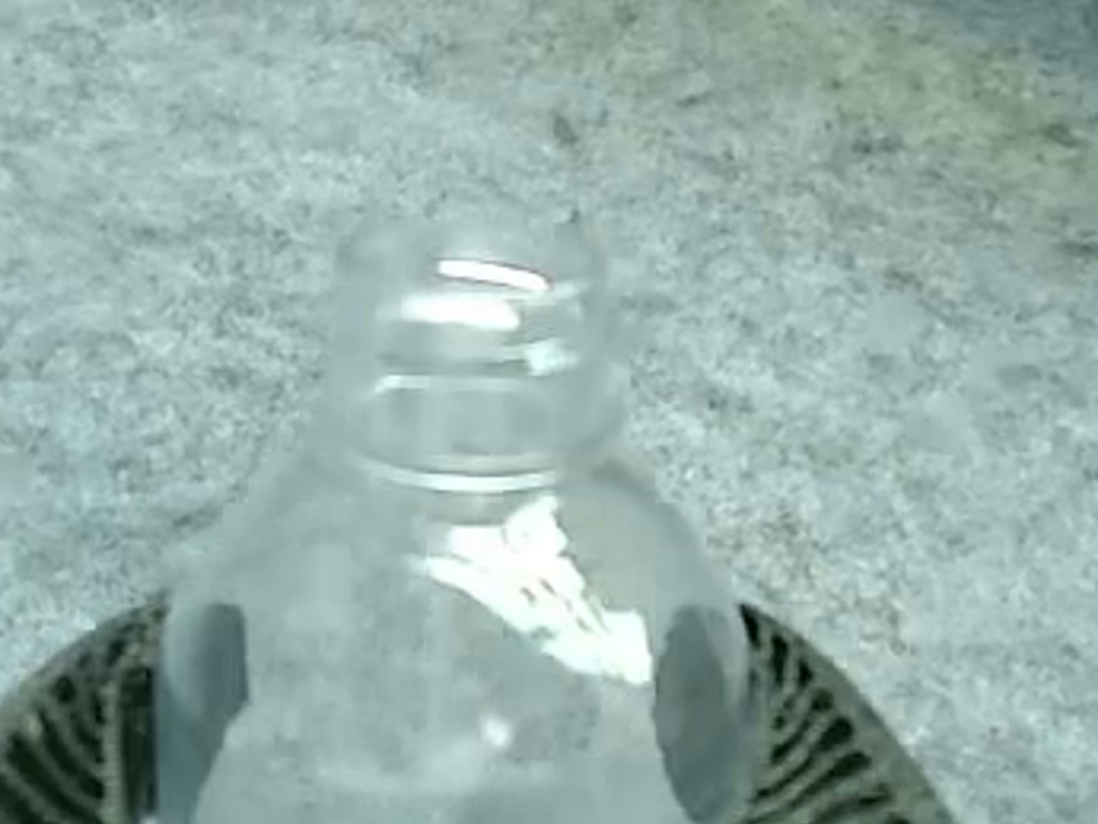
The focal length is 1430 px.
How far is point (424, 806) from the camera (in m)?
0.10
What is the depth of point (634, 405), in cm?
23.2
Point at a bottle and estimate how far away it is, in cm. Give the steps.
Pixel: (453, 749)
Opposite edges: (160, 666), (746, 672)
Apparent size = sqrt((746 - 160)**2 + (672 - 666)**2) = 586 px
Actual size ~ 4.5 cm
Depth = focal length * actual size / apparent size = 1430 * 4.5 / 586 = 11.0 cm
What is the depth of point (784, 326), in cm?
24.1
